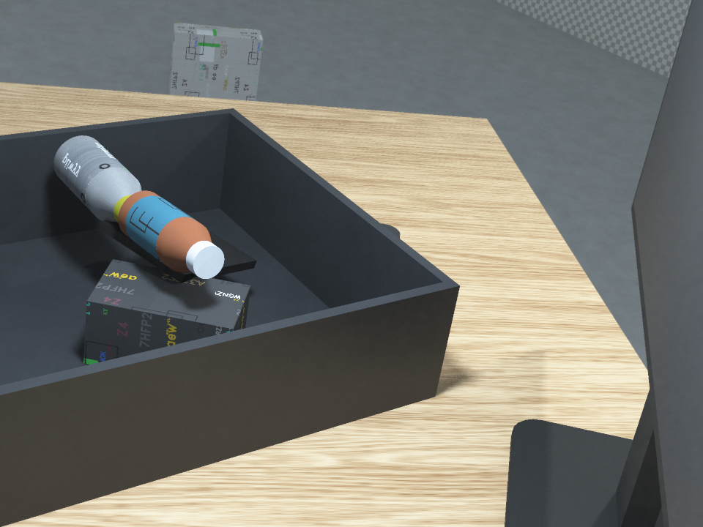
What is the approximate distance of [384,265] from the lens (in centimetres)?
113.5

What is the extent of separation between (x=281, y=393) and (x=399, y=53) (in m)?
3.657

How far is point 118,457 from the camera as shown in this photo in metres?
0.929

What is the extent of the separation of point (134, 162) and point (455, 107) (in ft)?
9.641

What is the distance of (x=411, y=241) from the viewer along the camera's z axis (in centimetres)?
138.4

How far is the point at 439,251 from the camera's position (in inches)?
54.09

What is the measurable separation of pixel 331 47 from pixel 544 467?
11.743 feet

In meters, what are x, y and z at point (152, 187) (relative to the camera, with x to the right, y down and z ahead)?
(-0.214, -0.082, 1.313)

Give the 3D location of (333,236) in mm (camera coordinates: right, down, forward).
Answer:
(-18, -26, 1197)

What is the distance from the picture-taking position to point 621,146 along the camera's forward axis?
405.5 cm

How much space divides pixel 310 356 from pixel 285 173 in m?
0.306

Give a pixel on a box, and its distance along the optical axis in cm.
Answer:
(157, 311), 105.0 cm

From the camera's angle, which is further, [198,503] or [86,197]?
[86,197]

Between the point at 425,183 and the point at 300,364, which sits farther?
the point at 425,183

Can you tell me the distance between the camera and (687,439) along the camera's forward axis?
30.10 inches

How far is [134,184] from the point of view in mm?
1142

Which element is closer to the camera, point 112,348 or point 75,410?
point 75,410

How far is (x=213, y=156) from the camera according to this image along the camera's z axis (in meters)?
1.339
